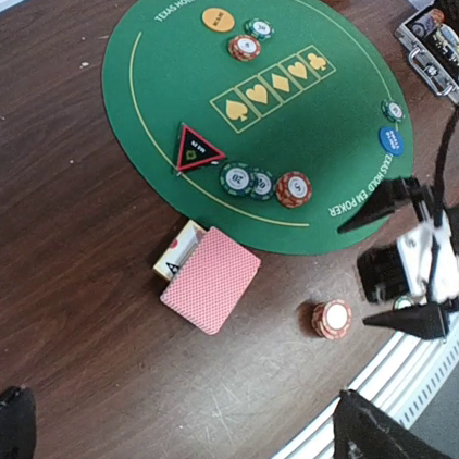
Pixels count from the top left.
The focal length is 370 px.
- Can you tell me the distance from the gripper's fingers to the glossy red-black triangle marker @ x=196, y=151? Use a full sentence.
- The glossy red-black triangle marker @ x=196, y=151 is located 35.1 centimeters from the end effector's fingertips.
